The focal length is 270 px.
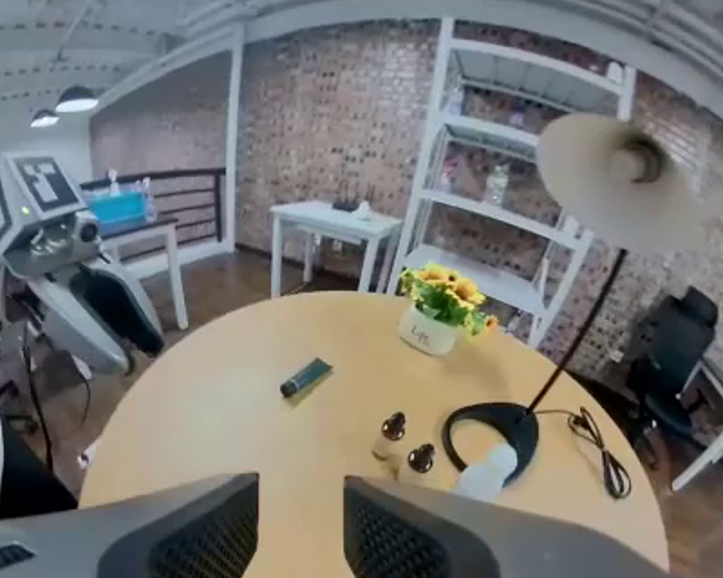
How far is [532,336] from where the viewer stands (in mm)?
1598

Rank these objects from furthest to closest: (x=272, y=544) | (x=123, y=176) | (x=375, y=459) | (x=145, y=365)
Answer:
1. (x=123, y=176)
2. (x=145, y=365)
3. (x=375, y=459)
4. (x=272, y=544)

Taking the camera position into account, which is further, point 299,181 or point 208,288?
point 299,181

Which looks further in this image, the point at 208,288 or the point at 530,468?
the point at 208,288

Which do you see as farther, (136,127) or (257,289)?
(136,127)

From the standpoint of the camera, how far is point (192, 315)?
5.953 feet

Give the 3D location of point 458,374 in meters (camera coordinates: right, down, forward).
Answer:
(0.204, 0.170, 0.542)

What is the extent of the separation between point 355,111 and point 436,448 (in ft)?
8.368

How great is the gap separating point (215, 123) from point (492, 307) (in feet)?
11.517

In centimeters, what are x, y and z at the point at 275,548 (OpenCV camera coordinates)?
(-7.7, 26.4, 19.2)

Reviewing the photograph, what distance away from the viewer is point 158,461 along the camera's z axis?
0.234m

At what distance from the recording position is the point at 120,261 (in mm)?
2067

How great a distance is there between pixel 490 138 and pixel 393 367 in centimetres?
162.9

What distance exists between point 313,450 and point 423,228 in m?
2.096

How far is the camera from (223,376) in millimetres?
398

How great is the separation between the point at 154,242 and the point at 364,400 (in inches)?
117.72

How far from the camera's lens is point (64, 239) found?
0.139 m

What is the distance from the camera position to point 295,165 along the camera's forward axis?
258.8cm

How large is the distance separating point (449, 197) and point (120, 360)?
1.645 metres

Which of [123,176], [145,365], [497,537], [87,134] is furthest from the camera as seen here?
[87,134]

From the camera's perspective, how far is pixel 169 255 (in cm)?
138.4

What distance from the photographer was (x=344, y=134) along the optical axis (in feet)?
7.583

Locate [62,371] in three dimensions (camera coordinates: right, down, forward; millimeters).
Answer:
(-1789, 423, 992)
